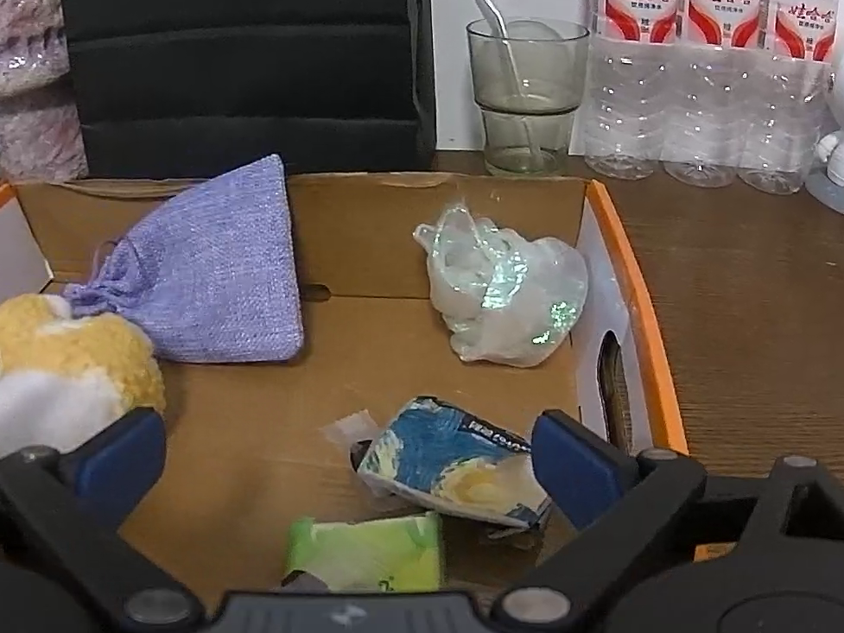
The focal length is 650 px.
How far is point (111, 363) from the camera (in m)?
0.233
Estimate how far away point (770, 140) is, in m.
0.402
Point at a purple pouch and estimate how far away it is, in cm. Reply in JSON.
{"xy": [212, 282], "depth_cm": 30.0}
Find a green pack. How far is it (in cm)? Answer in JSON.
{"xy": [365, 550], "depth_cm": 19.3}
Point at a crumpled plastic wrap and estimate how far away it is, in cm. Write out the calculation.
Pixel: (504, 291)
Edges: (427, 268), (575, 324)
Size in the image = √((575 - 427)² + (324 - 268)²) = 158 px
Physical size ≈ 6.7 cm
Depth = focal length × physical size / size in the image = 650 × 6.7 / 158 = 27.6 cm
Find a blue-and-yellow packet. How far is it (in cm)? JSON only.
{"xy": [452, 464], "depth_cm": 21.9}
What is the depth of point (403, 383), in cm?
28.8
